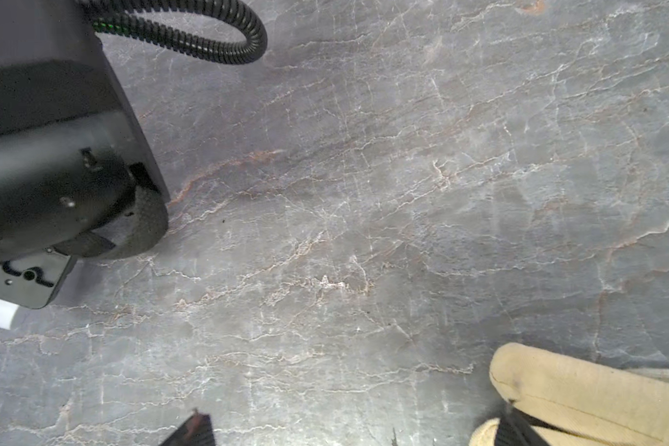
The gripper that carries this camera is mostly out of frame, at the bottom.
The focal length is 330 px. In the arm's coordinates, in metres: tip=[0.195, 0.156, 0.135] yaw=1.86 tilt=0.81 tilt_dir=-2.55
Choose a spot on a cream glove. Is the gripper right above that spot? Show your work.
Cream glove: at (643, 420)
Where the gripper would land: (410, 394)
Error right in the picture ~ 0.116 m
Error up in the picture ~ -0.006 m
Picture right, in the arm's axes = (cos(yaw), sin(yaw)) = (cos(1.86), sin(1.86)) = (-0.285, 0.958)
Picture up, in the arm's axes = (-sin(yaw), cos(yaw)) = (-0.958, -0.285)
Move = error right * picture right + error up * picture up = 0.116 * (-0.285, 0.958) + (-0.006) * (-0.958, -0.285) = (-0.027, 0.113) m
Target = tip + move = (0.195, 0.156) + (-0.027, 0.113) = (0.168, 0.269) m
Length of the move = sqrt((-0.027)**2 + 0.113**2) = 0.116 m
Lined up (within 0.02 m)? 0.116 >= 0.02, so no
